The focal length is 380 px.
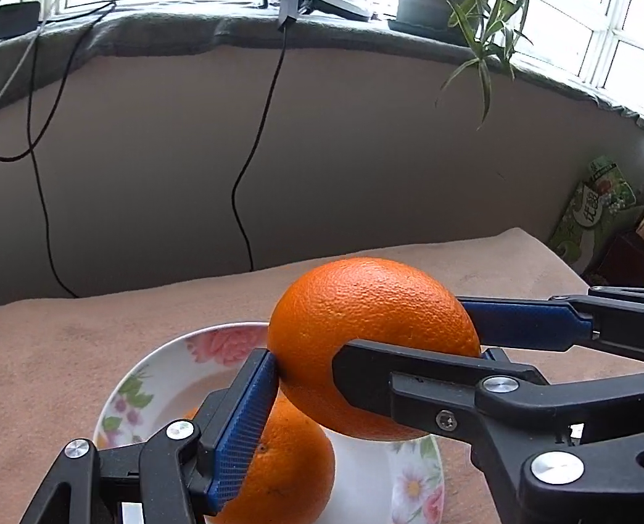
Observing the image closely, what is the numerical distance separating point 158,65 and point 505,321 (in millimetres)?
351

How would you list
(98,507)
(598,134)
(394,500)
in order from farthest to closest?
(598,134) > (394,500) > (98,507)

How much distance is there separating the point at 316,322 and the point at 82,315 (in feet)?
0.757

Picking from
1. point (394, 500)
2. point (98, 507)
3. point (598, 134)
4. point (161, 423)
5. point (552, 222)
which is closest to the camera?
point (98, 507)

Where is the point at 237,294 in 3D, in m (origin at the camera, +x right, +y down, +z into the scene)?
(-0.066, 0.025, 0.291)

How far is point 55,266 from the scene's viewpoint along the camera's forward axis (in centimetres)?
36.7

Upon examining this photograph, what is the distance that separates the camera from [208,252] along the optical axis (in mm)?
440

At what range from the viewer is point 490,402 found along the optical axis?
5.9cm

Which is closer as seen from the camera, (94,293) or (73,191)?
(73,191)

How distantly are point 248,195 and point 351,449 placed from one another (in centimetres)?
30.0

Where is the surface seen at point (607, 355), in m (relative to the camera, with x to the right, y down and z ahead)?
(0.261, 0.090, 0.271)

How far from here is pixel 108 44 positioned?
0.864 feet

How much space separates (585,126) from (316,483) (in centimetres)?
74.4

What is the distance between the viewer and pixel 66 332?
9.16 inches

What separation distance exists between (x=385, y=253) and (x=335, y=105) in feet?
0.572

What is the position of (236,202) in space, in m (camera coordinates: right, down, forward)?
(-0.097, -0.066, 0.414)

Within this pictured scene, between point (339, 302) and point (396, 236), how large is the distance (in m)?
0.450

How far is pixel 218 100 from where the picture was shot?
34.2 centimetres

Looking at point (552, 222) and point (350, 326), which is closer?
point (350, 326)

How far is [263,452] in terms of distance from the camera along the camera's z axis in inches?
5.44

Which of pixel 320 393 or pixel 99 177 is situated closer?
pixel 320 393

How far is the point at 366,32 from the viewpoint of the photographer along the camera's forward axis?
35.5cm

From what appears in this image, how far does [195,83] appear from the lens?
323 mm
